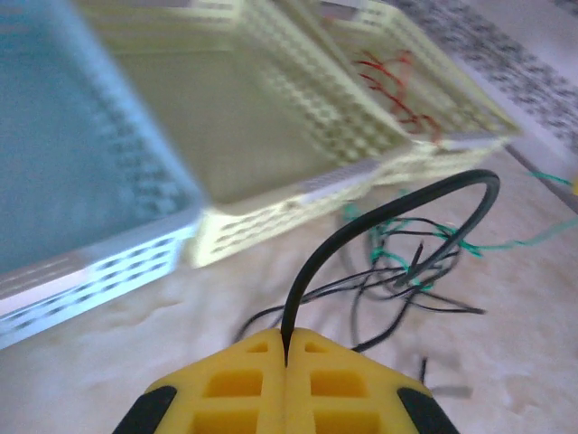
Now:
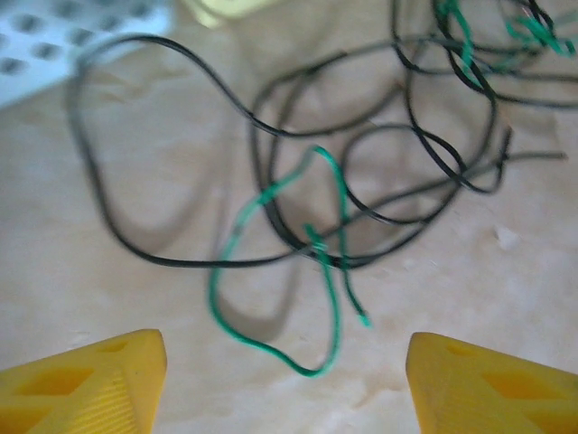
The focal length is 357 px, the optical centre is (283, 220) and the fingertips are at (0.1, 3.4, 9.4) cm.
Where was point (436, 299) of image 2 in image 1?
out of view
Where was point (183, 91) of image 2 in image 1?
[176, 317]
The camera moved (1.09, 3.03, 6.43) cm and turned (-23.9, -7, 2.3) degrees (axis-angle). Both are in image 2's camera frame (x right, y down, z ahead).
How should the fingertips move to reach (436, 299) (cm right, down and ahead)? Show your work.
Same point in image 1: out of view, so can't triangulate
Depth by eye ≈ 17.9 cm
Right of the camera = (x - centre x) × depth / focal length = (436 - 283) × 17.9 / 357 = 7.7 cm
Down from the camera = (y - centre y) × depth / focal length = (299 - 220) × 17.9 / 357 = 4.0 cm
From the fingertips = (right, down, depth) - fingertips = (7.7, 4.0, 17.9) - (0.1, 3.4, 9.4) = (7.6, 0.6, 8.5) cm
If I closed now, would that point be between the fingertips? no
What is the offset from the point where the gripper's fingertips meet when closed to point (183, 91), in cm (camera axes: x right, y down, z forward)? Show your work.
Same point in image 1: (176, 317)
Lens distortion: small
With the camera's turn undone = (176, 317) rotated by (23.9, 7, -2.3) degrees = (225, 168)
Parallax in y = 168 - 91 = 77 px
Pixels from centre = 168 - 220 = -52 px
Depth = (focal length × move down - pixels from centre × move ahead) / parallax = (357 × 3.03 - (-52) × 6.43) / 77 = (1081.71 - (-334.36)) / 77 = 1416.07 / 77 = 18.4 cm
Right of the camera = (x - centre x) × depth / focal length = (183 - 283) × 18.4 / 357 = -5.2 cm
Down from the camera = (y - centre y) × depth / focal length = (91 - 220) × 18.4 / 357 = -6.6 cm
From the fingertips = (right, down, depth) - fingertips = (-5.2, -6.6, 18.4) - (0.1, 3.4, 9.4) = (-5.3, -10.0, 9.0) cm
If I closed now, would that point be between the fingertips? no
